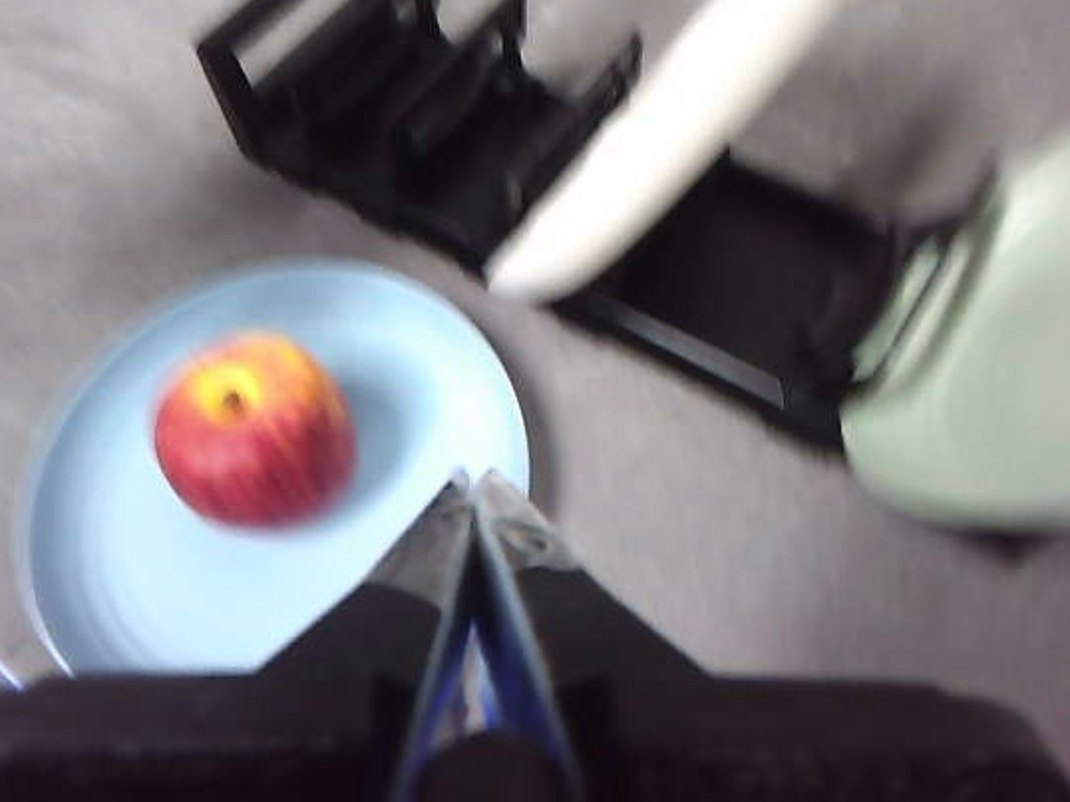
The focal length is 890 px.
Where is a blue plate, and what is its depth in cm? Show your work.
Position in the image: (134, 584)
Edge pixels: (30, 609), (464, 317)
Size in the image = √((464 - 30)² + (609 - 317)²) = 523 px
Actual size ≈ 20.1 cm
Depth = focal length × actual size / size in the image = 890 × 20.1 / 523 = 34.2 cm
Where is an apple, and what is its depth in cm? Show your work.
Position in the image: (253, 424)
Edge pixels: (167, 479), (339, 392)
Size in the image = √((339 - 167)² + (479 - 392)²) = 193 px
Actual size ≈ 6.8 cm
Depth = focal length × actual size / size in the image = 890 × 6.8 / 193 = 31.4 cm
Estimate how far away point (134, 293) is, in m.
0.436
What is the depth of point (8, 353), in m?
0.424
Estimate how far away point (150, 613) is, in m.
0.347
